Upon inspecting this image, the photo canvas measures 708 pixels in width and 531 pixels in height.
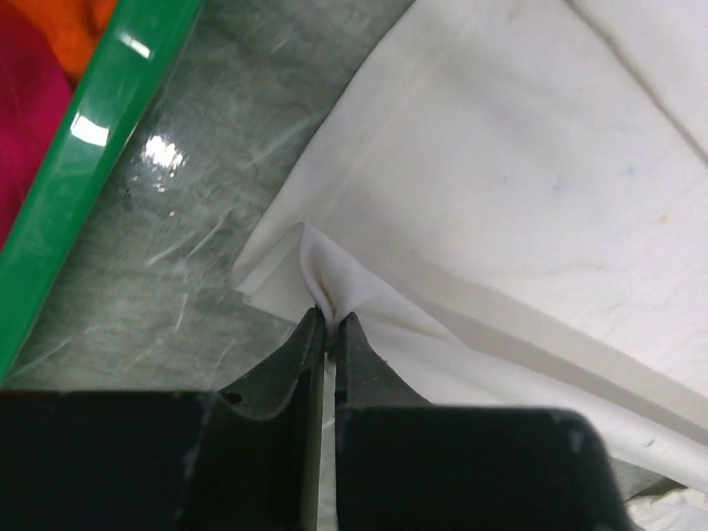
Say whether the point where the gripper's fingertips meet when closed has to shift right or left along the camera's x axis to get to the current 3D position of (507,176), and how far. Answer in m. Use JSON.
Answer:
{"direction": "right", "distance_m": 0.072}

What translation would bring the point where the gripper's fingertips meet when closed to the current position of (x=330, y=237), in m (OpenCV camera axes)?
(-0.003, -0.031, 0.033)

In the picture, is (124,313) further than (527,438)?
Yes

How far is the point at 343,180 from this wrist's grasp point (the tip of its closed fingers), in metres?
0.06

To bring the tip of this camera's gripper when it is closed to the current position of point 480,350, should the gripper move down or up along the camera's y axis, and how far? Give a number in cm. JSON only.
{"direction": "down", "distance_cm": 2.7}

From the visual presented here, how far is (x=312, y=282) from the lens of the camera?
0.502 ft

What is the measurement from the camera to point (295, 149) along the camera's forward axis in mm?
161

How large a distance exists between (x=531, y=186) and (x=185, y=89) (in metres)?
0.14

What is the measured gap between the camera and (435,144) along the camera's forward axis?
171mm

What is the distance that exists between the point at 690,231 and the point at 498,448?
0.847 ft

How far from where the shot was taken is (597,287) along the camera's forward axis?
231mm

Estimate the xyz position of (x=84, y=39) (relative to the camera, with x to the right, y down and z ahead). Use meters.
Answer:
(-0.070, -0.060, 0.113)

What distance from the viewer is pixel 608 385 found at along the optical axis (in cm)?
27.6

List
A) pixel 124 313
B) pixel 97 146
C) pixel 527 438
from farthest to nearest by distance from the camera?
1. pixel 124 313
2. pixel 97 146
3. pixel 527 438

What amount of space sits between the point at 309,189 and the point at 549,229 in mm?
117

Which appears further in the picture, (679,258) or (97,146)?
(679,258)

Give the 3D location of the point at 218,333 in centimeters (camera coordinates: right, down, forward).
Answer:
(-6.0, 2.9, 19.4)

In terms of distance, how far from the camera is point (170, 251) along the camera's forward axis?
17.0 centimetres

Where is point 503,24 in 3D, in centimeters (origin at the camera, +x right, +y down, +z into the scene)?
(5.5, -8.8, 15.4)

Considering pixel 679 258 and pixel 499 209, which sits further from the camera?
pixel 679 258

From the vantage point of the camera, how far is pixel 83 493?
3.0 centimetres

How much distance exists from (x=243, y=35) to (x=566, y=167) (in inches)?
5.61

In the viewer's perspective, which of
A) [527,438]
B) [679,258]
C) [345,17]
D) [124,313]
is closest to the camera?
[527,438]

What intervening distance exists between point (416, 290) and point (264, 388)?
0.14 m

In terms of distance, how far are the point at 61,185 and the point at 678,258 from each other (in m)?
0.28

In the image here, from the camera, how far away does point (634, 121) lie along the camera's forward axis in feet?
0.61

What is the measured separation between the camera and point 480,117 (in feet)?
0.56
